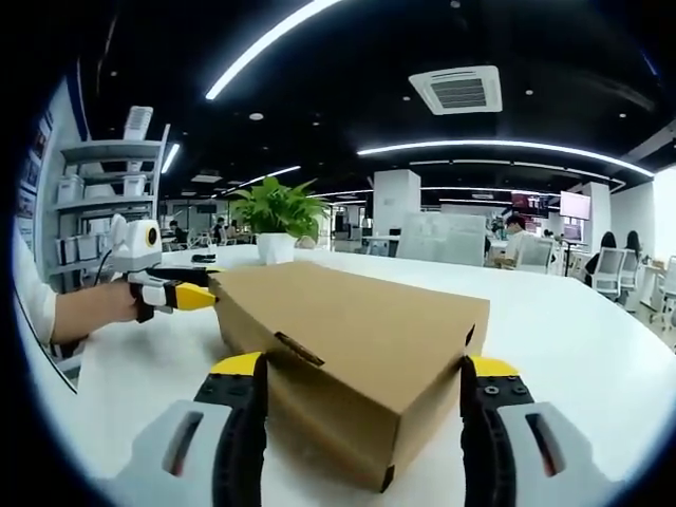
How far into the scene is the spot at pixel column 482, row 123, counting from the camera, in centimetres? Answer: 257 cm
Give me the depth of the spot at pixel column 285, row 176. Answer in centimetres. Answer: 536 cm
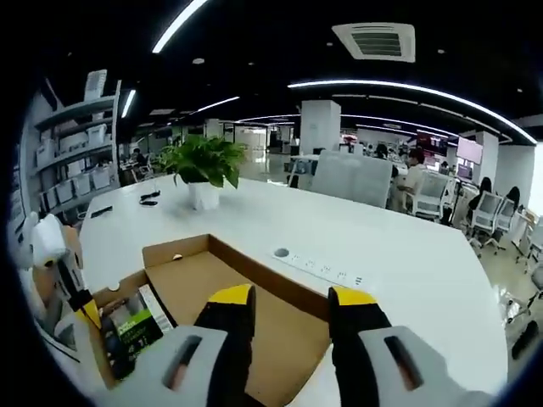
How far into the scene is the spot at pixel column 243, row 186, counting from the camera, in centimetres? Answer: 112 cm
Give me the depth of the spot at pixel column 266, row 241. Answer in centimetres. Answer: 53 cm
